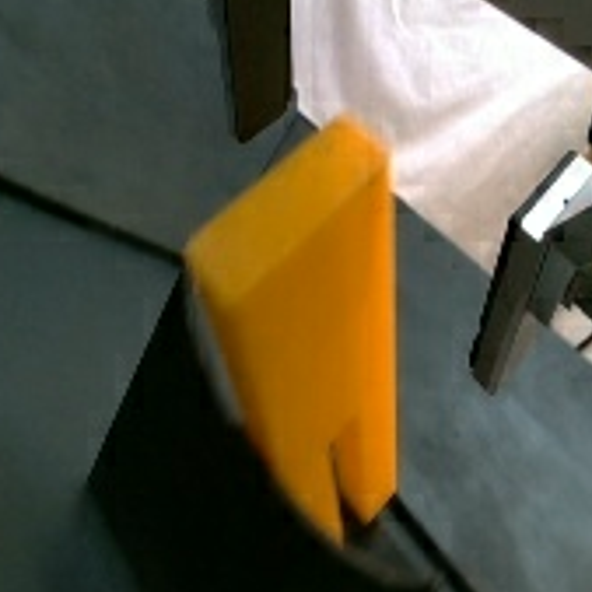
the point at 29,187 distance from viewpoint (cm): 37
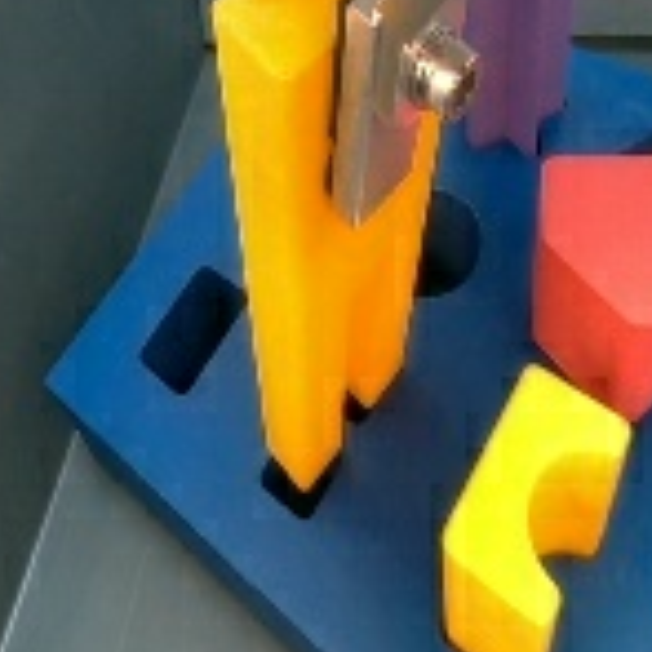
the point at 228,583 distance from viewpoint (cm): 27
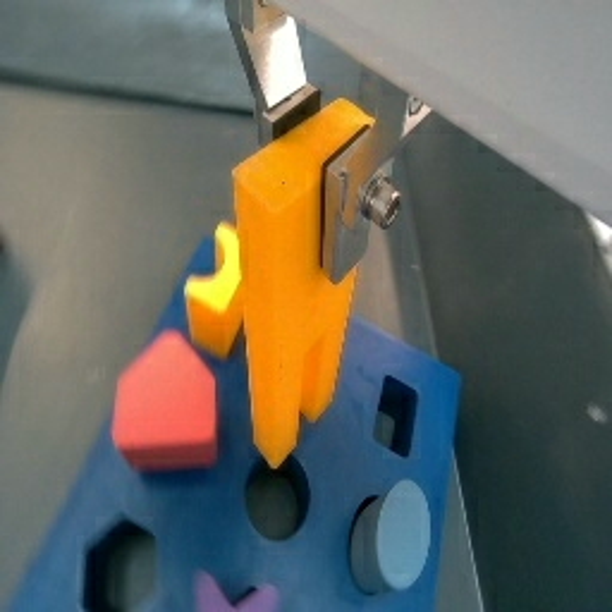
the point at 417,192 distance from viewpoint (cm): 43
